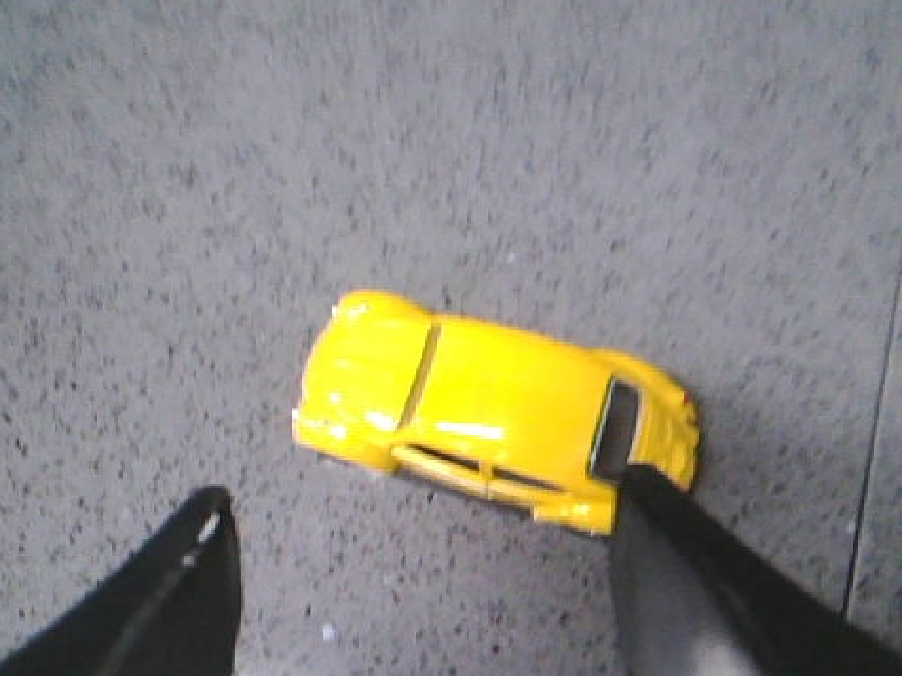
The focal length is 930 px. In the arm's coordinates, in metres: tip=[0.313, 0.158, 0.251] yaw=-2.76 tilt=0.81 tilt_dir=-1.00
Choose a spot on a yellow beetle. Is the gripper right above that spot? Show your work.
Yellow beetle: at (507, 416)
Where the gripper would land: (539, 636)
Offset right in the image ≈ 0.000 m
Offset up in the image ≈ 0.045 m
Image right, in the arm's axes = (cos(yaw), sin(yaw)) = (cos(-2.76), sin(-2.76)) = (-0.928, -0.372)
Image up, in the arm's axes = (-sin(yaw), cos(yaw)) = (0.372, -0.928)
Move = offset right · image right + offset up · image up = 0.000 · (-0.928, -0.372) + 0.045 · (0.372, -0.928) = (0.017, -0.042) m
New position = tip + move = (0.313, 0.158) + (0.017, -0.042) = (0.330, 0.116) m
Distance to move = √(0.017² + (-0.042)²) = 0.045 m
Lined up (within 0.02 m)? 0.045 ≥ 0.02, so no
